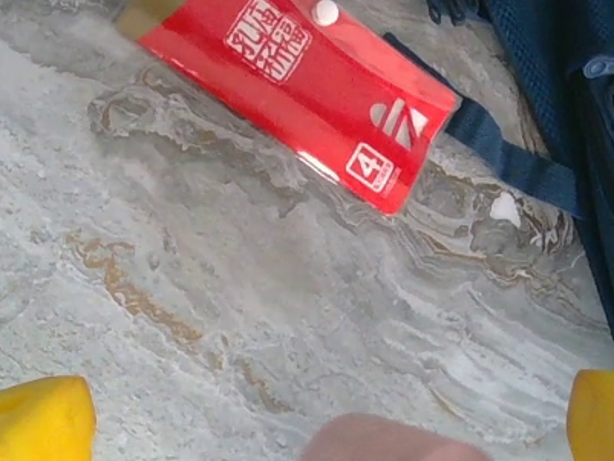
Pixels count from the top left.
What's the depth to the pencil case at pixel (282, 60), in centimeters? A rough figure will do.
28cm
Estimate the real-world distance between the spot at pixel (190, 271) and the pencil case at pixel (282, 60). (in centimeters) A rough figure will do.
11cm
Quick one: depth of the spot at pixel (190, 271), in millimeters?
269mm
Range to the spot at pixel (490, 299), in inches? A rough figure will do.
13in
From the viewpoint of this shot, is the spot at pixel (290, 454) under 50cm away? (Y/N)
Y
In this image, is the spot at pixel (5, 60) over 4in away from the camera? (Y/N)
Y
